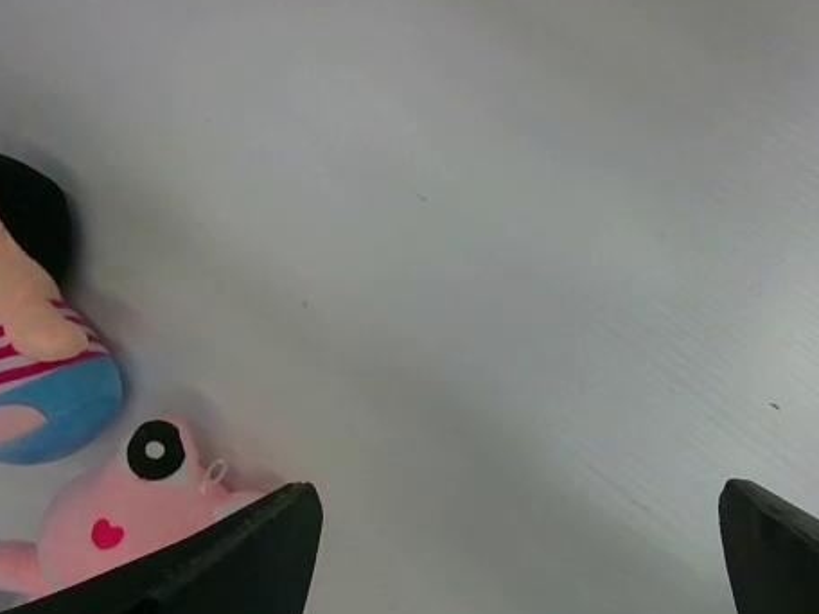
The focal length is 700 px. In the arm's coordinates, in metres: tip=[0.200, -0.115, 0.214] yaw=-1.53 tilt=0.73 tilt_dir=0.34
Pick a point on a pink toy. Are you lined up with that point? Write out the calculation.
Pink toy: pixel (153, 498)
Spot straight below the gripper: (630, 379)
Gap right in the image ≈ -0.228 m
Gap up in the image ≈ -0.058 m
Image right, in the arm's axes = (cos(yaw), sin(yaw)) = (cos(-1.53), sin(-1.53)) = (0.041, -0.999)
Image up, in the arm's axes = (-sin(yaw), cos(yaw)) = (0.999, 0.041)
Move = gap right * image right + gap up * image up = -0.228 * (0.041, -0.999) + (-0.058) * (0.999, 0.041) = (-0.067, 0.225) m
Target = tip + move = (0.200, -0.115) + (-0.067, 0.225) = (0.133, 0.110) m
Length of the move = sqrt((-0.067)^2 + 0.225^2) = 0.235 m
Lined up (within 0.02 m)? 0.235 >= 0.02, so no
